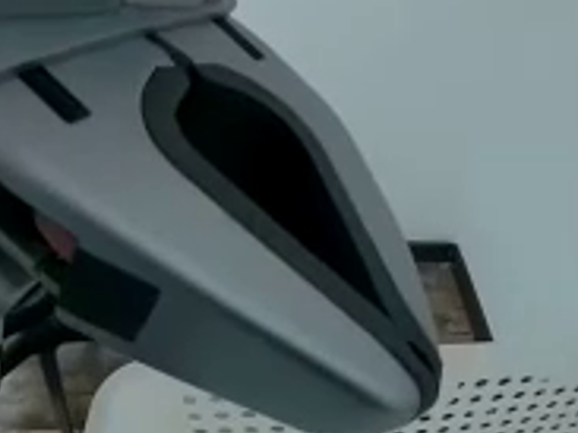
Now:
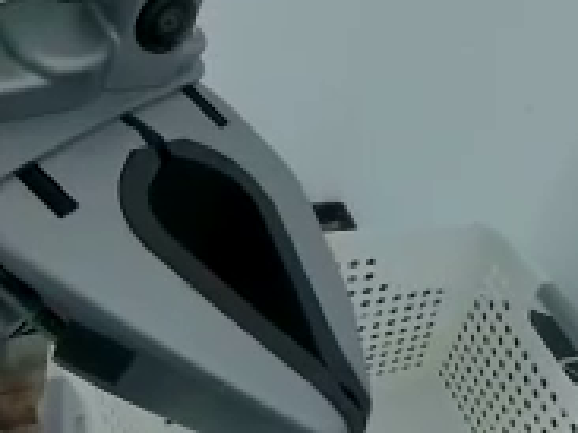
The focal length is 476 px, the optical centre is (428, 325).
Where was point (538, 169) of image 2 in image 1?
out of view
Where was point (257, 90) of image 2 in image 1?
[383, 119]
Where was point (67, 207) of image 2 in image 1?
moved
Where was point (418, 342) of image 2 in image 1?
out of view
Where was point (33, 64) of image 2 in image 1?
moved
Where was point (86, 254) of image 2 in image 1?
moved
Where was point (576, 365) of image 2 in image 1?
out of view
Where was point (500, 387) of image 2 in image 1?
out of view
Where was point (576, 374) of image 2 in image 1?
out of view
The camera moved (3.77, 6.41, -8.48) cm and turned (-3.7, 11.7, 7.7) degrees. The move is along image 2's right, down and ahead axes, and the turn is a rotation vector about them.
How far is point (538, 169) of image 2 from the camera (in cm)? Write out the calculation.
Same point in image 1: out of view, so can't triangulate
Depth ≈ 81.4 cm
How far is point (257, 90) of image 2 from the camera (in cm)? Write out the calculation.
Same point in image 1: (383, 119)
Lens distortion: too large to triangulate
Depth ≈ 130.6 cm
